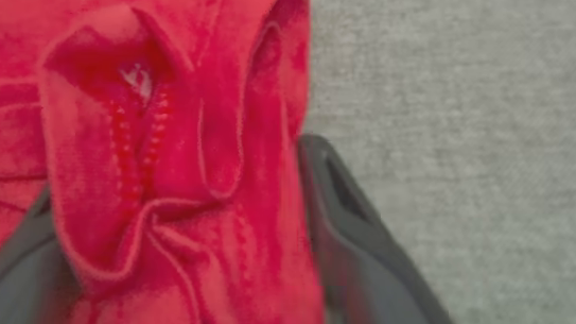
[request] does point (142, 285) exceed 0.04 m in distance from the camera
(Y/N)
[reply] Y.
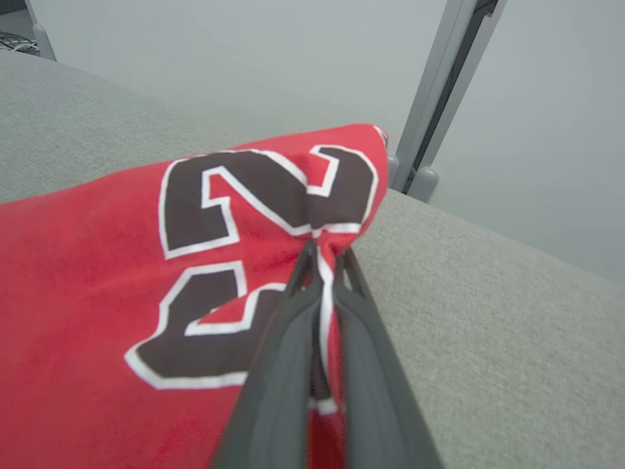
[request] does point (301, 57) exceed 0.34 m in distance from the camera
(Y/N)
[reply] Y.
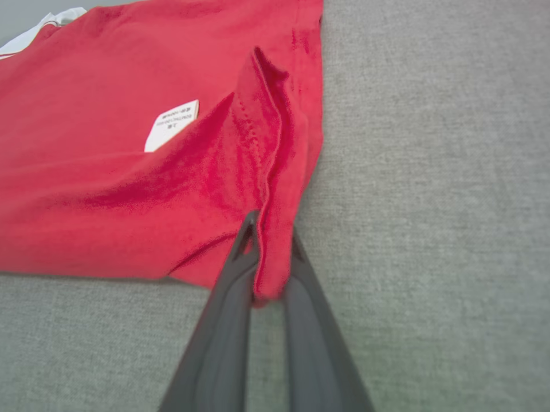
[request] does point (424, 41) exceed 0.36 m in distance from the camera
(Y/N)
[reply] N.
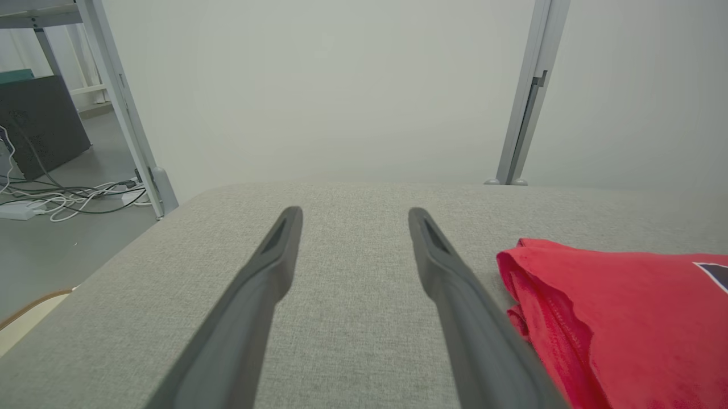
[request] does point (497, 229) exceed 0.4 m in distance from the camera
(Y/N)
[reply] N.
